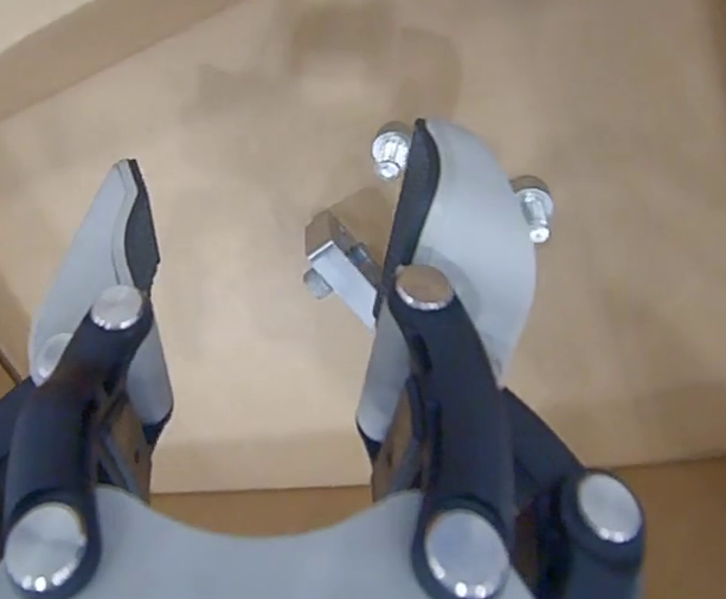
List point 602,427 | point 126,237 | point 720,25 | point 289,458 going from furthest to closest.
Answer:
point 289,458 → point 602,427 → point 720,25 → point 126,237

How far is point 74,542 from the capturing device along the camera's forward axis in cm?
6.1

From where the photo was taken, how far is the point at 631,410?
0.218 m

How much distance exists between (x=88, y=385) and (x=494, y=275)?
0.214ft

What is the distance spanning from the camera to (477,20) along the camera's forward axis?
0.484ft

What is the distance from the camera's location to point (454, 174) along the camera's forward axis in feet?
0.333

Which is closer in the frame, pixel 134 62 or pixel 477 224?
pixel 477 224

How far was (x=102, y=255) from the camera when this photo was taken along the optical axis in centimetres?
9.7

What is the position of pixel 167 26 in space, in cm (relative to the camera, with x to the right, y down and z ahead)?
(-5.2, -7.5, 14.2)

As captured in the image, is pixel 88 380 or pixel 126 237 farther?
pixel 126 237

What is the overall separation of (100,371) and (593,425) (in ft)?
0.614

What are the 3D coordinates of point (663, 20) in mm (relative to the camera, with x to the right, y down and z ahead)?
(75, -69, 143)

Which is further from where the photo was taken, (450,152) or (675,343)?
(675,343)

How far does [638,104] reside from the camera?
157 mm

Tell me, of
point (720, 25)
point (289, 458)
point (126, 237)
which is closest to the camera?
point (126, 237)

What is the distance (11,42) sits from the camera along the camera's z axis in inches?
3.91

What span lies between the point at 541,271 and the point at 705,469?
3.64 inches

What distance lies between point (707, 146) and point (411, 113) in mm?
75

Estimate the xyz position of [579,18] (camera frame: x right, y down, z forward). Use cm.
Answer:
(5.7, -7.1, 14.5)

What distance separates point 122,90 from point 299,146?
0.063 m

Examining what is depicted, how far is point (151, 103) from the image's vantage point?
17.2cm

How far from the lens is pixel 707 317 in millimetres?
193

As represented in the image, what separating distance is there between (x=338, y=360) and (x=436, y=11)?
129 mm
